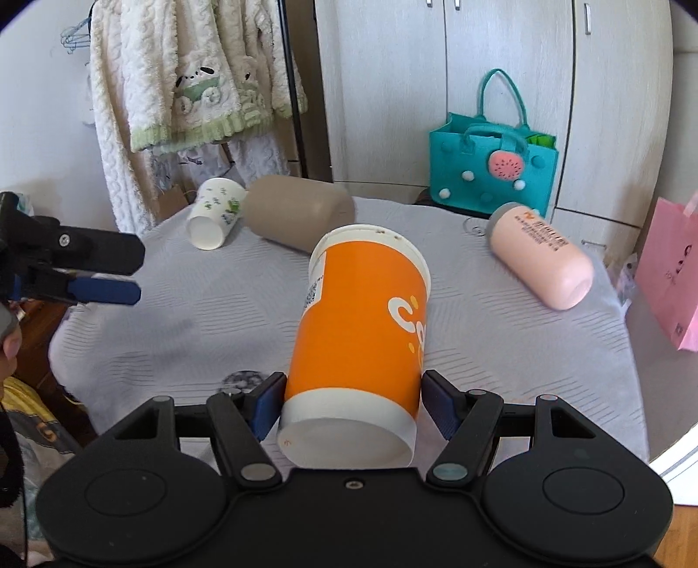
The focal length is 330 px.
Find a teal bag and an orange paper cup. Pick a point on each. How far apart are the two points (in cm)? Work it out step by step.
Teal bag: pixel (483, 164), depth ≈ 62.4 cm
Orange paper cup: pixel (350, 409), depth ≈ 10.5 cm
Difference across the image ≈ 44.8 cm
Depth difference = 62.4 - 10.5 = 51.9 cm
Total distance = √(difference across the image² + depth difference²) = √(44.8² + 51.9²) = 68.6 cm
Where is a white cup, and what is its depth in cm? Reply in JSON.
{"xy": [214, 213], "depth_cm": 34.2}
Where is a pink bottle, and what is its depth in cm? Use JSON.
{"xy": [558, 273], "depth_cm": 23.2}
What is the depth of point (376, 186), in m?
0.95
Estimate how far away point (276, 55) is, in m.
0.68
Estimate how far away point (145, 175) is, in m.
0.78
